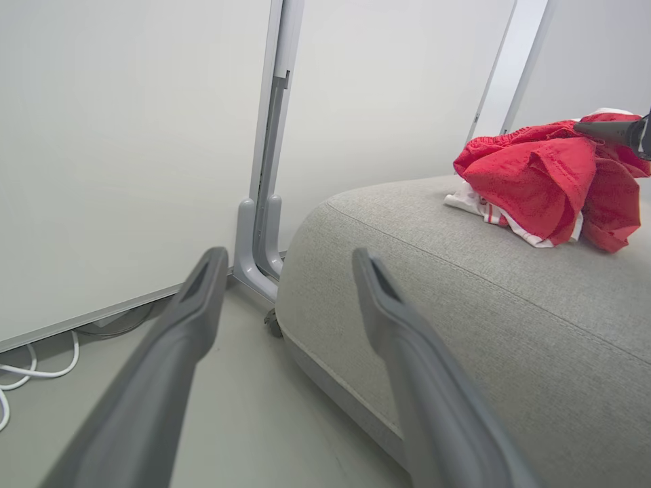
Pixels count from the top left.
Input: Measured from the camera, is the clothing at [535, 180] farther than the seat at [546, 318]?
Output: yep
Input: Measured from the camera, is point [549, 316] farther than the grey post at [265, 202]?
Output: nope
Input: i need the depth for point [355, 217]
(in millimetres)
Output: 442 mm
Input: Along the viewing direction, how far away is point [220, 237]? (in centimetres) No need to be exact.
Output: 67 cm
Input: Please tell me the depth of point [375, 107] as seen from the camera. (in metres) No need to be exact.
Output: 0.87 m
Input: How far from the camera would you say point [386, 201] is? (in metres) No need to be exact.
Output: 0.46 m
